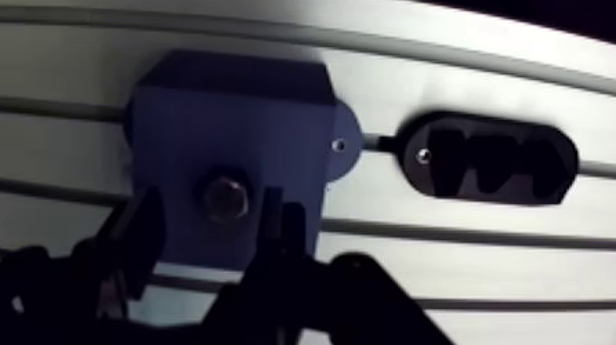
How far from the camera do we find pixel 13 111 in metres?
0.26

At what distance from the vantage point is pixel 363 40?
25.3 centimetres

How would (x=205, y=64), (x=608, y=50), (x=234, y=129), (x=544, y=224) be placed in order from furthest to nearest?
(x=544, y=224) → (x=608, y=50) → (x=205, y=64) → (x=234, y=129)

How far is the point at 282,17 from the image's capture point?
9.50 inches

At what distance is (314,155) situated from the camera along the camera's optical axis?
192 mm

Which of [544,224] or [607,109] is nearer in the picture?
[607,109]

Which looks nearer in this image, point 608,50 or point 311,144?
point 311,144

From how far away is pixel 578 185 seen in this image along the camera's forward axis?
28.3cm

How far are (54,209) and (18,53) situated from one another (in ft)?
0.30

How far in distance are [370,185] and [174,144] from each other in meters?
0.12

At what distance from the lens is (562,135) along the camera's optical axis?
10.32 inches

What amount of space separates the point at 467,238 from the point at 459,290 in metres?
0.04

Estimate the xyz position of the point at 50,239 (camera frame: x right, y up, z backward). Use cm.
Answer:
(-15.4, -4.1, -28.9)

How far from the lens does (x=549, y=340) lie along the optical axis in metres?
0.33

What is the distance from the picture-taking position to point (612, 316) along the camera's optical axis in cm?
33.0

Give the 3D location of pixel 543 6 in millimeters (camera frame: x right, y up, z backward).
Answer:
(120, 84, -242)

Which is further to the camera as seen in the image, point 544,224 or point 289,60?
point 544,224

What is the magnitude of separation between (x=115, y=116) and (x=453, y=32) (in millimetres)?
178

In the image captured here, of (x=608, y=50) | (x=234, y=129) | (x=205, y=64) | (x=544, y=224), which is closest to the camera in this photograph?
(x=234, y=129)

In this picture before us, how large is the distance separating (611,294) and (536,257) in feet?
0.26

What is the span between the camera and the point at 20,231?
286 millimetres

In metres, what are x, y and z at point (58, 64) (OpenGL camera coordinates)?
(-0.128, 0.055, -0.247)

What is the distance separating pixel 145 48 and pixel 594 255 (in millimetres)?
296
